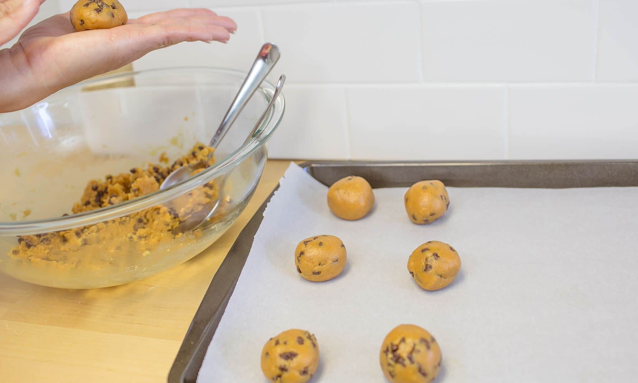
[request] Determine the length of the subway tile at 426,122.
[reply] 6.1 in end to end.
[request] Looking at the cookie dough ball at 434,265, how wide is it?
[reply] Around 1.4 in across.
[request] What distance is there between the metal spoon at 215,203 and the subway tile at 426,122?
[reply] About 9.8 in, straight-line.
